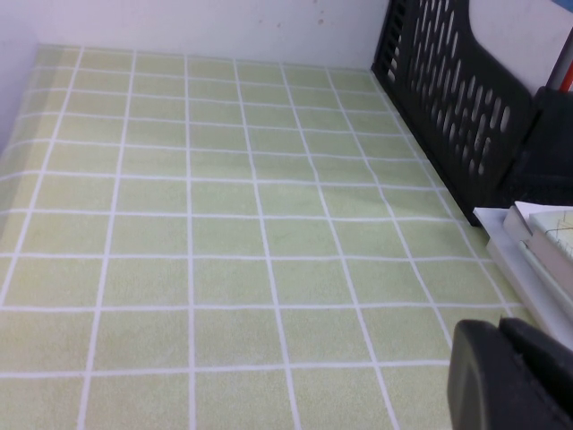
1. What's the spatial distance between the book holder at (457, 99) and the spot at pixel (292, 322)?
approx. 244 mm
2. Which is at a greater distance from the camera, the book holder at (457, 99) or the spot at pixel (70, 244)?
the book holder at (457, 99)
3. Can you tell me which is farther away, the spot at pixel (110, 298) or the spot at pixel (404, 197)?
the spot at pixel (404, 197)
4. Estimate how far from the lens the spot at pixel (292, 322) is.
approx. 311 mm
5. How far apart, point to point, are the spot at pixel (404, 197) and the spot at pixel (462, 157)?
approx. 57 mm
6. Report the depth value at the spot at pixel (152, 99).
approx. 479 mm
